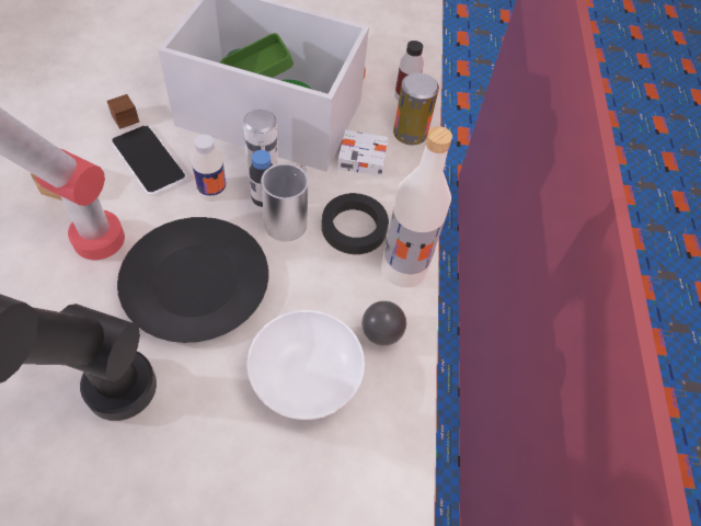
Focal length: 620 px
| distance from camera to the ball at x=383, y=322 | 0.886 m |
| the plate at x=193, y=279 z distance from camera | 0.970 m |
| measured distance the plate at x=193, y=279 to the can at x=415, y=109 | 0.482 m |
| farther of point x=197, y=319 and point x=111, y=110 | point x=111, y=110 |
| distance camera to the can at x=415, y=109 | 1.091 m |
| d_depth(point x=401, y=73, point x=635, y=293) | 0.354 m |
